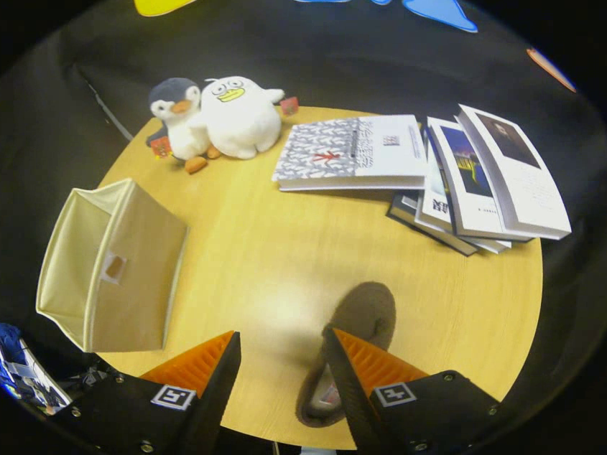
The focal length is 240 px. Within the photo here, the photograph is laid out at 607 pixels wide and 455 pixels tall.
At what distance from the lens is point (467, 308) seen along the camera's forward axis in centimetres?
28.1

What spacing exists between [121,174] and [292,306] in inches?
24.93

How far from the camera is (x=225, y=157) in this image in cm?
47.6

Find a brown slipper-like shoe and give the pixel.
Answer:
(367, 311)

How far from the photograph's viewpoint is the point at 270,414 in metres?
0.235

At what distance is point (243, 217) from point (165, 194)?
211mm

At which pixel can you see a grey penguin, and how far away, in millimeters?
(177, 118), 351 millimeters

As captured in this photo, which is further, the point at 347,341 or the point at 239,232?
the point at 239,232

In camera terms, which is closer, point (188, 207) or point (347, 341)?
point (347, 341)

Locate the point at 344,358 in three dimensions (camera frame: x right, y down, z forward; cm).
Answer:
(2.3, 7.8, 10.5)

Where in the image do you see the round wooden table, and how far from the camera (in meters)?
(263, 261), 0.356 meters

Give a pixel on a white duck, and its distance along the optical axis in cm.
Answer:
(240,116), 36.3 cm

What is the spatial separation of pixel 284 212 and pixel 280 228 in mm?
35

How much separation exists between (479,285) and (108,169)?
138.2 cm

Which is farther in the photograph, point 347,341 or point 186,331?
point 186,331

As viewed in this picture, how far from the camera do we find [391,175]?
29.9cm

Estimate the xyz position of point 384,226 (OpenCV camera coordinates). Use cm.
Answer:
(13.0, -0.3, 36.3)

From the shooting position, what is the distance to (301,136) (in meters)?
0.416

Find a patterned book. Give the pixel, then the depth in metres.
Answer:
(353, 152), 0.343 metres

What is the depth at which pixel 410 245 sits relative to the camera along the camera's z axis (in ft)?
1.125

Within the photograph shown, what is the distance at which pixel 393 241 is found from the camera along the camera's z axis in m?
0.349

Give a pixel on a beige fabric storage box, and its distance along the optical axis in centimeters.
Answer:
(133, 275), 25.7 centimeters

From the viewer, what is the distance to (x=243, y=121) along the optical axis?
0.369 metres
